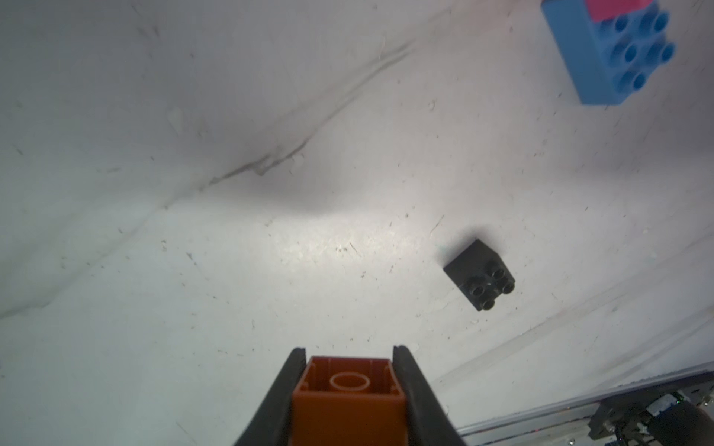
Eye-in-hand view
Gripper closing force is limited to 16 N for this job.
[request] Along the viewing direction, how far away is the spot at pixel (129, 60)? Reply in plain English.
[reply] Approximately 10.2 cm.
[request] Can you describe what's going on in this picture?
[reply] A gripper at the bottom edge is holding a reddish-orange toy brick above a pale surface with grey streaks. A small dark brick sits on its own, and a blue brick with a pink one on top is at the upper right. Some dark mechanical parts show in the lower right corner.
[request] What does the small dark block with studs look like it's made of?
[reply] Plastic
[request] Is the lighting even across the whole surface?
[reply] No, brighter in the middle
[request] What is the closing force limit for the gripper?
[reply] 16 N
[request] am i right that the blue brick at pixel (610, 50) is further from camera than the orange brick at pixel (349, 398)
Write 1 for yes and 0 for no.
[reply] 1
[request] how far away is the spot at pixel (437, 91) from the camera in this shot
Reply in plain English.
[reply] Depth: 13.0 cm.
